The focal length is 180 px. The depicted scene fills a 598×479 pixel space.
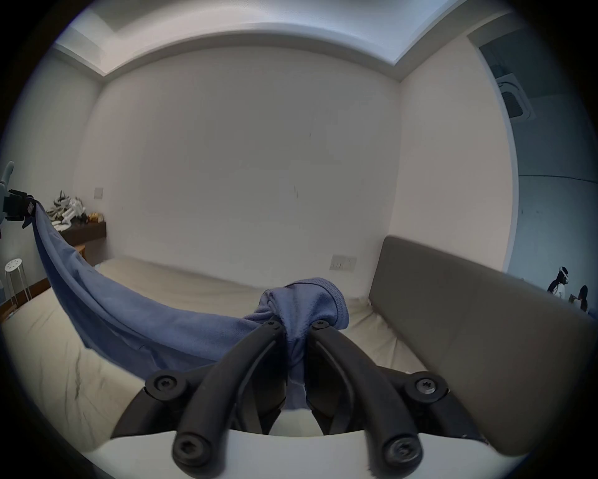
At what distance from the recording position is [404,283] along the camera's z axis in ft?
2.72

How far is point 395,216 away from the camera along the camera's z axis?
43.25 inches

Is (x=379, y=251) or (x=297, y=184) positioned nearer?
(x=297, y=184)

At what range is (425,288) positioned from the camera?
672 mm

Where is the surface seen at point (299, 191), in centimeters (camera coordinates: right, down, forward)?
(0.2, -29.5, 105.4)

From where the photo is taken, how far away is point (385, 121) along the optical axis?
1.01 m

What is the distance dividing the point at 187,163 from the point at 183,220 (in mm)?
385

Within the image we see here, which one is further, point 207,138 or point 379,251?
point 379,251

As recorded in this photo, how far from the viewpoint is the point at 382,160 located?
106.5cm

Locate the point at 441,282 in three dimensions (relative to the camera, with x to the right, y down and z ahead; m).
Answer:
(0.611, 0.184, 0.582)

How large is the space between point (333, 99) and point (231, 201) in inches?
38.72

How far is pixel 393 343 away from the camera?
713 mm

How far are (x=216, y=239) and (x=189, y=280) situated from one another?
0.32m

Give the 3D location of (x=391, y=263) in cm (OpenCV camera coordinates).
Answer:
(56.9, 14.4, 98.5)

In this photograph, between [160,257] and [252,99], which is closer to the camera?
[252,99]

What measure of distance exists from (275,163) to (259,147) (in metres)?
0.15

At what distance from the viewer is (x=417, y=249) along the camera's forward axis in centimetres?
77.7

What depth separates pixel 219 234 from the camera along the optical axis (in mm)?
1052

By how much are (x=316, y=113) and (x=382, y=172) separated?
604mm

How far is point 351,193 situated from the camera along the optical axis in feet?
3.56

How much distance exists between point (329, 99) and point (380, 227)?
3.182 feet
